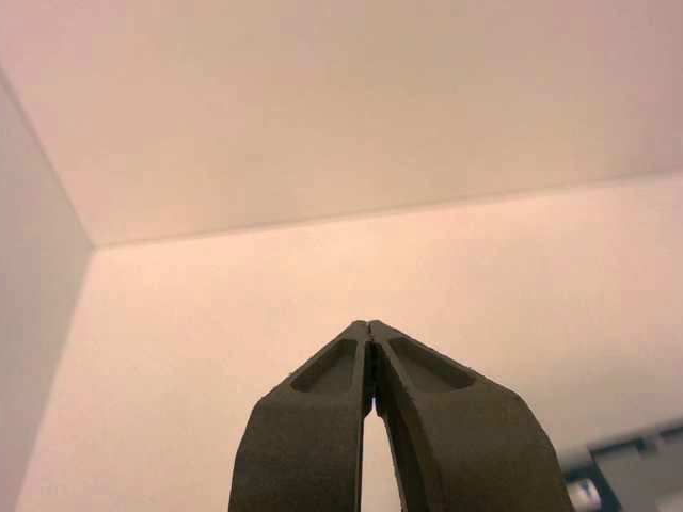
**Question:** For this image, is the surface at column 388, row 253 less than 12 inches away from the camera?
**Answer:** No.

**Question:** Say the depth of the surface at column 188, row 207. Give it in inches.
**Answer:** 24.6 inches from the camera.

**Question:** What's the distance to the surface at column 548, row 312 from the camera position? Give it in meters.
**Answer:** Roughly 0.556 meters from the viewpoint.

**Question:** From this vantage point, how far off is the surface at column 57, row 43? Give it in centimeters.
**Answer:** The surface at column 57, row 43 sits about 45.8 centimeters away.

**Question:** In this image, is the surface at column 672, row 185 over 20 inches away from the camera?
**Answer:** Yes.

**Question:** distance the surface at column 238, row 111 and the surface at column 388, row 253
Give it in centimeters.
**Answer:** Looks like 26.4 centimeters.

